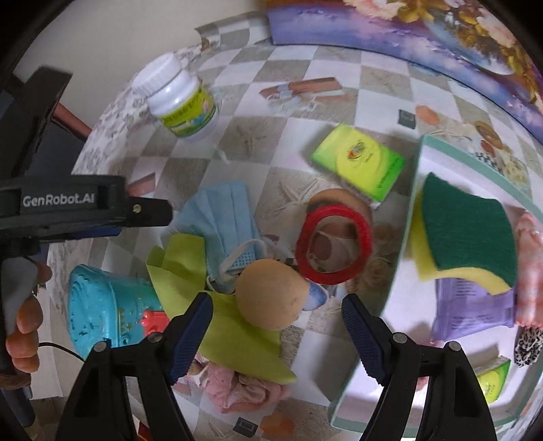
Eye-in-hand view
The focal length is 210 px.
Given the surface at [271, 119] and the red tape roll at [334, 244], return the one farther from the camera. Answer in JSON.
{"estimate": "surface at [271, 119]"}
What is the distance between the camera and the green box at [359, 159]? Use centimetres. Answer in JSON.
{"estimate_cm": 13.7}
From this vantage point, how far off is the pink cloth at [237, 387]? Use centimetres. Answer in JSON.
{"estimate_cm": 12.7}
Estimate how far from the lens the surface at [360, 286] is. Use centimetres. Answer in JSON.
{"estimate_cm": 14.3}
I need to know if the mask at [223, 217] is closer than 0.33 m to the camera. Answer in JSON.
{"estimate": true}
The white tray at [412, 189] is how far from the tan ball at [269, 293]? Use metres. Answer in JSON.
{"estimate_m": 0.122}
